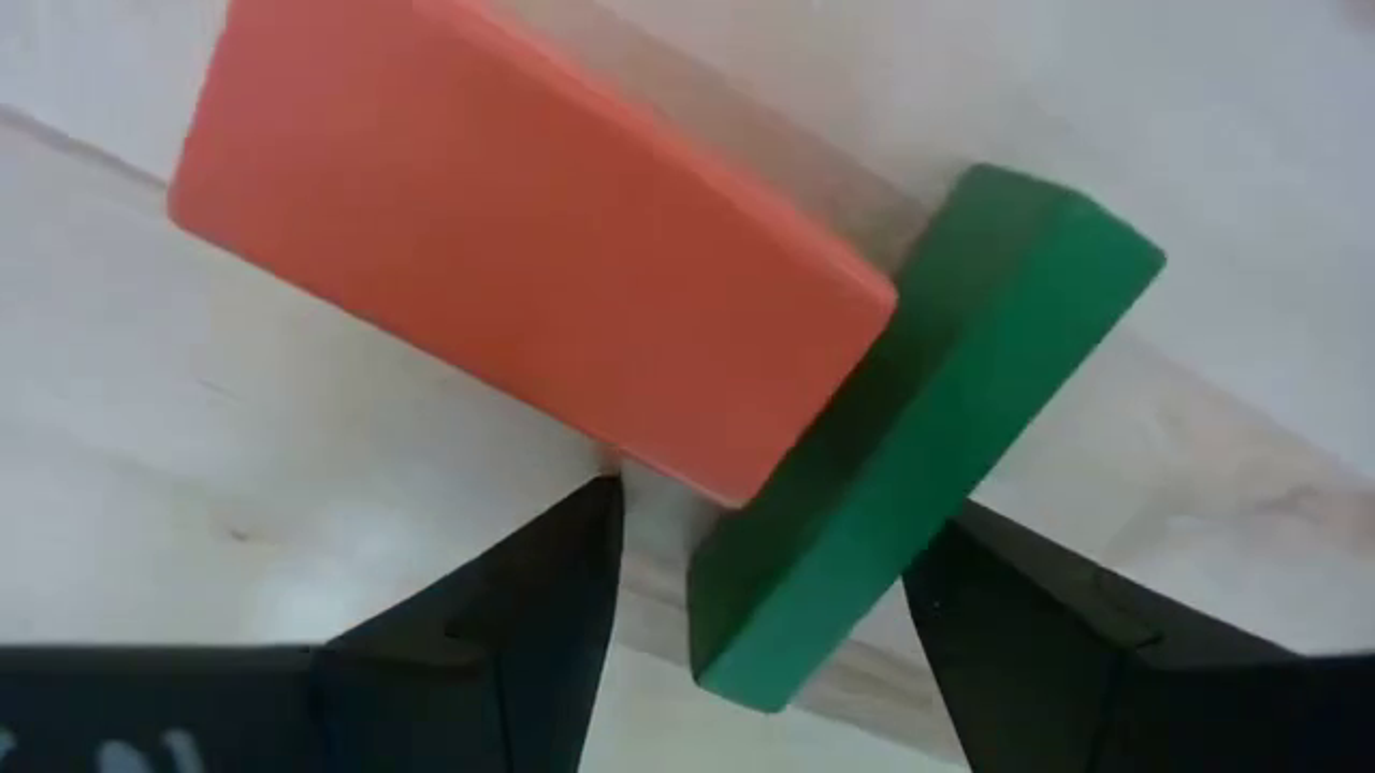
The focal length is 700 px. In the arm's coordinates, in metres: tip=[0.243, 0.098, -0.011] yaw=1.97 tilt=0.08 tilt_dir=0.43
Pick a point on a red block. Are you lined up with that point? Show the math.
Red block: at (518, 282)
Going straight down, the gripper lands at: (764, 511)
Gap right in the image: about -0.026 m
Gap up in the image: about 0.046 m
Image right, in the arm's axes = (cos(yaw), sin(yaw)) = (cos(1.97), sin(1.97)) = (-0.389, 0.921)
Image up, in the arm's axes = (-sin(yaw), cos(yaw)) = (-0.921, -0.389)
Move = gap right * image right + gap up * image up = -0.026 * (-0.389, 0.921) + 0.046 * (-0.921, -0.389) = (-0.032, -0.042) m
Goal = tip + move = (0.243, 0.098) + (-0.032, -0.042) = (0.211, 0.056) m
Distance to move = sqrt((-0.032)^2 + (-0.042)^2) = 0.053 m
Lined up (within 0.02 m)? 0.053 >= 0.02, so no
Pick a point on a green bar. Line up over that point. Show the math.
Green bar: at (924, 439)
Going straight down, the gripper lands at: (764, 511)
Gap right in the image: about 0.016 m
Gap up in the image: about 0.025 m
Image right, in the arm's axes = (cos(yaw), sin(yaw)) = (cos(1.97), sin(1.97)) = (-0.389, 0.921)
Image up, in the arm's axes = (-sin(yaw), cos(yaw)) = (-0.921, -0.389)
Move = gap right * image right + gap up * image up = 0.016 * (-0.389, 0.921) + 0.025 * (-0.921, -0.389) = (-0.029, 0.005) m
Goal = tip + move = (0.243, 0.098) + (-0.029, 0.005) = (0.214, 0.103) m
Distance to move = sqrt((-0.029)^2 + 0.005^2) = 0.029 m
Already lined up (within 0.02 m)? 0.029 >= 0.02, so no
